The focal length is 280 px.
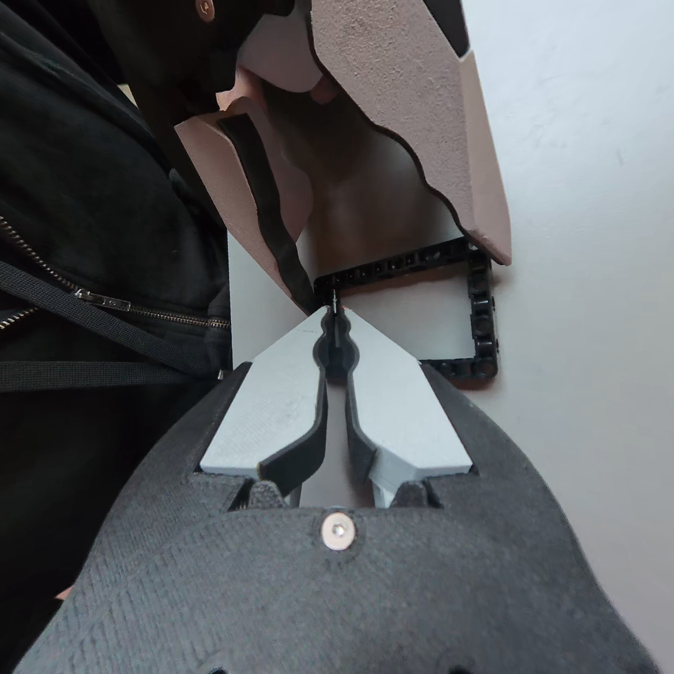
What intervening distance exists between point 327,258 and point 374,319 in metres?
0.048

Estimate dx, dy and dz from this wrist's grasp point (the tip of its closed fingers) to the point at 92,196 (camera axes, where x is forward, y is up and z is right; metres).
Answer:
(0.037, 0.081, -0.164)

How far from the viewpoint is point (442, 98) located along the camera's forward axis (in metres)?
0.075

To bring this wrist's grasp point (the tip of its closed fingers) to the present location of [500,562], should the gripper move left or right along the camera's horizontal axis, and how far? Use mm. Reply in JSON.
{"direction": "right", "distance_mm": 27}

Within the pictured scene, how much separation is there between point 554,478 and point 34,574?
0.282 metres

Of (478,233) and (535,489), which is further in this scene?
(478,233)

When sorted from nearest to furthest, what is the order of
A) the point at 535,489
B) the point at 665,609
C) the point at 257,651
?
the point at 257,651
the point at 535,489
the point at 665,609

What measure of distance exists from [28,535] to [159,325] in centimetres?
14.3

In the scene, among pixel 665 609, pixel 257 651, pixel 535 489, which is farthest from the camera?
pixel 665 609

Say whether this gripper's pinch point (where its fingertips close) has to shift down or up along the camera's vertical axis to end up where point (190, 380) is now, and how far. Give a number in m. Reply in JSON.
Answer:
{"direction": "down", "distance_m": 0.045}

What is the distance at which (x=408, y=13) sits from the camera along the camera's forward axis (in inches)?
2.64

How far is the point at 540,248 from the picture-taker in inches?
4.17

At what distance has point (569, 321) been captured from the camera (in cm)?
10.0

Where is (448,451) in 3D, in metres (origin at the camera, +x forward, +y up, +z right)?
(0.068, -0.028, 0.027)

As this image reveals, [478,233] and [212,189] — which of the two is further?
[212,189]

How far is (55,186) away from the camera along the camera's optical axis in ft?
0.578

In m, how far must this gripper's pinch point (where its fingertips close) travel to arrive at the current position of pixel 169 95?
0.107

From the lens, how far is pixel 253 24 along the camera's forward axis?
88 mm

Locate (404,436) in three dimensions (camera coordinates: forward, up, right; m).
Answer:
(0.072, -0.025, 0.017)

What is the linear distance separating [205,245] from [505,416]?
24.9 cm

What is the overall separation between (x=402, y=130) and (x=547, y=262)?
7.1 centimetres

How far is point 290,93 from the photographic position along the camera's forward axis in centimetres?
18.8

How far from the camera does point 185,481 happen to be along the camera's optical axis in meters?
0.061

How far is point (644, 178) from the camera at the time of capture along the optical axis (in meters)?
0.090

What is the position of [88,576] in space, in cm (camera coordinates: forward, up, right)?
(4.7, -4.0, -4.1)

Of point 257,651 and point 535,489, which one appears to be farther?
point 535,489

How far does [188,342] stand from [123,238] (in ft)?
0.288
